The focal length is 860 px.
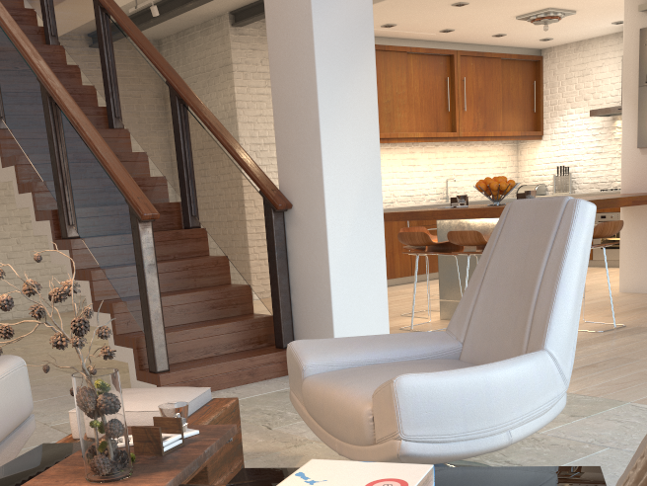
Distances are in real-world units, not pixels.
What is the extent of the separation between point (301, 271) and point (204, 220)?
105 cm

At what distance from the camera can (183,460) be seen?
227 centimetres

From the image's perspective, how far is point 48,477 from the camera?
7.20 feet

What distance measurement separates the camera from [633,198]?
673 cm

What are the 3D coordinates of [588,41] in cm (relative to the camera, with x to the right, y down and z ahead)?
(339, -250, 1176)

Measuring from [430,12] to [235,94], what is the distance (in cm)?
220

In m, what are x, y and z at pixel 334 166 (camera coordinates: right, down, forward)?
(0.07, -0.43, 5.16)

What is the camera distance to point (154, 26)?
10.3m

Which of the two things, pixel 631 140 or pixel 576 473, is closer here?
pixel 576 473

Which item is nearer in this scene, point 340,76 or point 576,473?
point 576,473

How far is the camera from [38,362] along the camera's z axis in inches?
260

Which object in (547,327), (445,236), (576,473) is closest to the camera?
(576,473)

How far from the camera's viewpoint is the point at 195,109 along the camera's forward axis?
594 cm

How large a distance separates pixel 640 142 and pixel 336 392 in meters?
6.14

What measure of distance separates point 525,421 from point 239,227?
3369 millimetres

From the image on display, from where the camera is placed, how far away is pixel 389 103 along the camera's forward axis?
10.6 meters

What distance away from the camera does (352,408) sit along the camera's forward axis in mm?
2719

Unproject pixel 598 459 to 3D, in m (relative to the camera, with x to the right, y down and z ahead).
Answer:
(1.07, 0.82, 3.23)

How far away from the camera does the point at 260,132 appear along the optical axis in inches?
395

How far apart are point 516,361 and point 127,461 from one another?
125 cm

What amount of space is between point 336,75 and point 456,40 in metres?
6.39

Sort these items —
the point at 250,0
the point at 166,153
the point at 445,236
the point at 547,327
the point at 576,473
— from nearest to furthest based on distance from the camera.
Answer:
the point at 576,473 < the point at 547,327 < the point at 166,153 < the point at 445,236 < the point at 250,0
